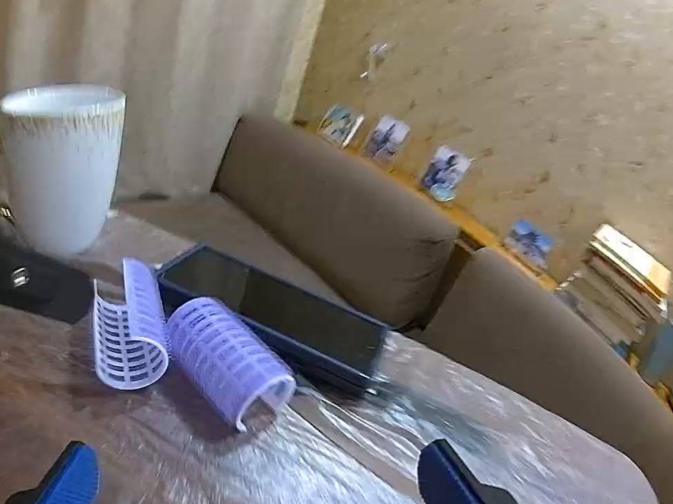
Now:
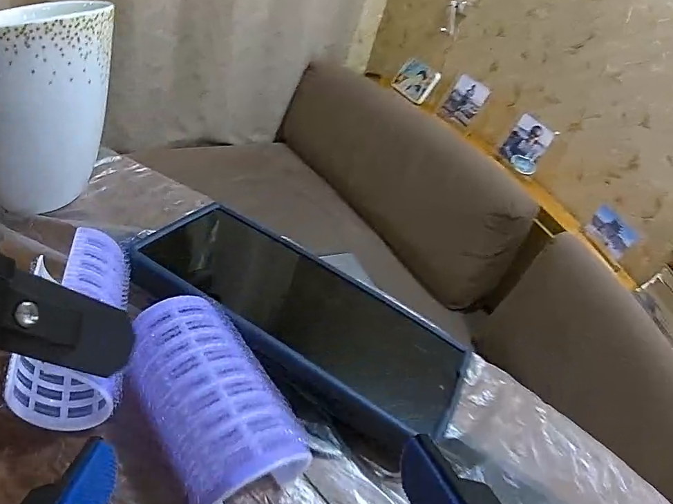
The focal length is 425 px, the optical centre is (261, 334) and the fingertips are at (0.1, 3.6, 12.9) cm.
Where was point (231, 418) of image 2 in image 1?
[245, 360]
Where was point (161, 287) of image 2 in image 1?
[180, 298]
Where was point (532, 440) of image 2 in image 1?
[444, 383]
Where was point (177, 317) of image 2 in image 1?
[200, 309]
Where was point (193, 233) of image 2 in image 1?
[193, 265]
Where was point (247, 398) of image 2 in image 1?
[253, 349]
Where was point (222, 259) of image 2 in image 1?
[216, 282]
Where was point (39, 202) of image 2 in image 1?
[69, 247]
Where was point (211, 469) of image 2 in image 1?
[238, 389]
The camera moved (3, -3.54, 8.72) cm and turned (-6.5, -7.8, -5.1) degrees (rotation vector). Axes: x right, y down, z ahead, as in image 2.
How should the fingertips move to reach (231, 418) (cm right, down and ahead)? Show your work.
In image 1: (245, 360)
Lens distortion: small
With the camera's turn undone = (245, 360) rotated by (6.5, 7.8, 5.1) degrees = (303, 313)
Shift in y = 313 − 418 = -105 px
Pixels from centre = 313 − 334 = -21 px
Depth = (focal length × move down − pixels from centre × move ahead) / shift = (425 × (-3.54) − (-21) × 8.72) / (-105) = (-1504.5 − (-183.12)) / (-105) = -1321.38 / (-105) = 12.6 cm
Right of the camera = (x − centre x) × depth / focal length = (231 − 261) × 12.6 / 425 = -0.9 cm
Down from the camera = (y − centre y) × depth / focal length = (418 − 334) × 12.6 / 425 = 2.5 cm
Offset = (right, down, depth) − fingertips = (-0.9, 2.5, 12.6) − (0.1, 3.6, 12.9) = (-1.0, -1.1, -0.3) cm
Would the fingertips close on that exact spot? maybe
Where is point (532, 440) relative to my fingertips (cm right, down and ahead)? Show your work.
In image 1: (444, 383)
Lens distortion: too large to triangulate
Depth ≈ 17.5 cm
Right of the camera ≈ 13.5 cm
Down from the camera ≈ 5.3 cm
Offset = (right, down, depth) − fingertips = (13.5, 5.3, 17.5) − (0.1, 3.6, 12.9) = (13.4, 1.7, 4.6) cm
Would the fingertips close on that exact spot? no
